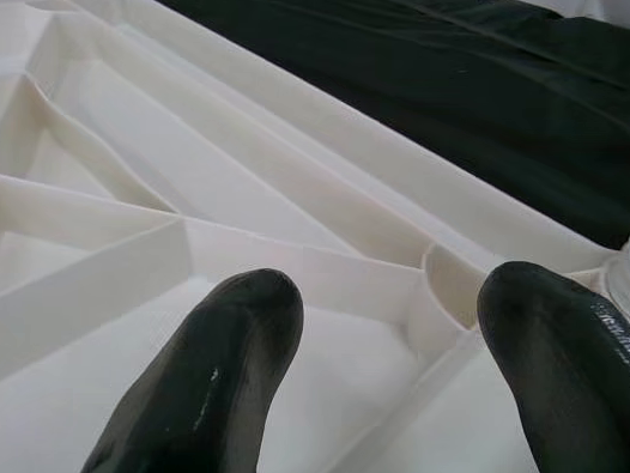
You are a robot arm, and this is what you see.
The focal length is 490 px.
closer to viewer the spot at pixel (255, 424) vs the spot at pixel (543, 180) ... the spot at pixel (255, 424)
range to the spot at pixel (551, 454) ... 7.0 centimetres
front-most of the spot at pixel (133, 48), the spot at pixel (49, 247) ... the spot at pixel (49, 247)
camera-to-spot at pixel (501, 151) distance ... 27.7 centimetres
